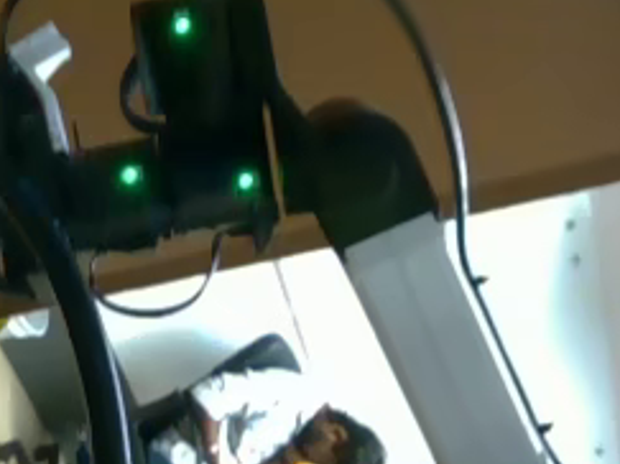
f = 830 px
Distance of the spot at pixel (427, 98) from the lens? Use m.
Maybe 0.919 metres.
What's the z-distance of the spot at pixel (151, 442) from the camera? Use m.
I'd estimate 2.660 metres.
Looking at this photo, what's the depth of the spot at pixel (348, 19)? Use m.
Close to 0.870 metres.
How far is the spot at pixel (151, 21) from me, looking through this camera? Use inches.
Maybe 16.0 inches.
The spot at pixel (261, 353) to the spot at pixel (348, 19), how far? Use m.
roughly 2.079 metres
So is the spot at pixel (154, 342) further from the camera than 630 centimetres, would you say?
No
